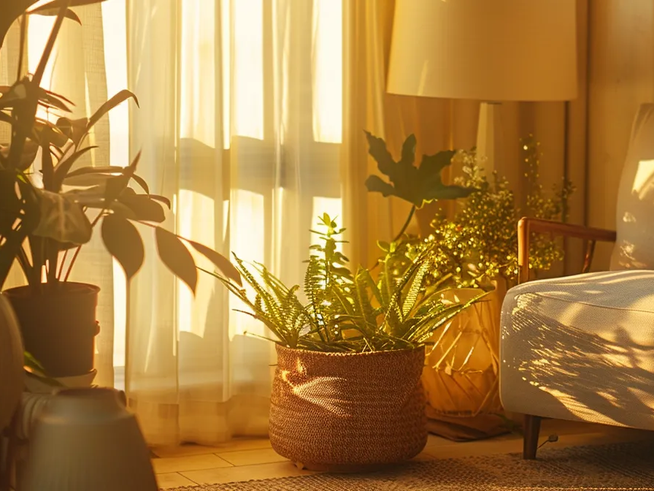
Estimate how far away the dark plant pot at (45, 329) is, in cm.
182.8
